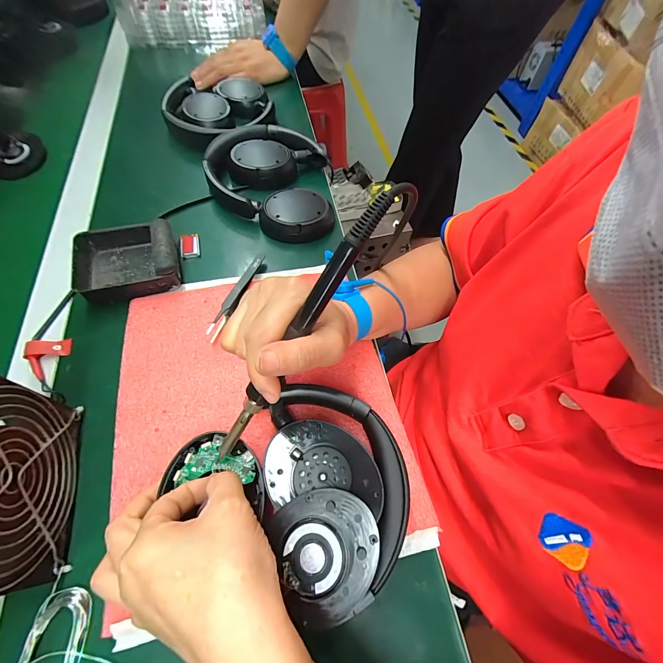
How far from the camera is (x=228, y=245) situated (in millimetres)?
385

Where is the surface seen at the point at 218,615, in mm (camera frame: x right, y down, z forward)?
(-50, 126, 144)

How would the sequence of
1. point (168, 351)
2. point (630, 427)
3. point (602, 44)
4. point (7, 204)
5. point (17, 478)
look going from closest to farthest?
1. point (630, 427)
2. point (17, 478)
3. point (168, 351)
4. point (7, 204)
5. point (602, 44)

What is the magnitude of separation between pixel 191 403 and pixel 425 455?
24.8 cm

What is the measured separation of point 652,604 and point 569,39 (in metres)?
2.03

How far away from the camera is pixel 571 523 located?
0.18 metres

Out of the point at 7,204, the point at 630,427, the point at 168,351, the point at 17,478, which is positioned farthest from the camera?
the point at 7,204

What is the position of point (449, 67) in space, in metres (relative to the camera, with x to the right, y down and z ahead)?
(0.265, -0.593, 0.729)

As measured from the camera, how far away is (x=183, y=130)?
0.45 meters

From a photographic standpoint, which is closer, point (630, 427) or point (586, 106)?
point (630, 427)

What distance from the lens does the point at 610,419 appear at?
152 millimetres

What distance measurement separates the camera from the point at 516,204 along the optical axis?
258 millimetres

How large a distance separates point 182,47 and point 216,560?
0.83m

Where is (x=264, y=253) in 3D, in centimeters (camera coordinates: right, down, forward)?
(-7.9, -9.3, 38.4)

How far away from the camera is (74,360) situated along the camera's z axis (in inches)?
11.93

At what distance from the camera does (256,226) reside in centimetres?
40.4

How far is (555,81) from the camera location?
4.778 feet

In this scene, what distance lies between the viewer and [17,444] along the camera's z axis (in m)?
0.21

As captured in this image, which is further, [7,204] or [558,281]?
[7,204]

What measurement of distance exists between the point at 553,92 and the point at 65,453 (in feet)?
6.87

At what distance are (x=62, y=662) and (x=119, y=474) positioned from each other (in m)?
0.11

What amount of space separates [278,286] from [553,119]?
1946mm
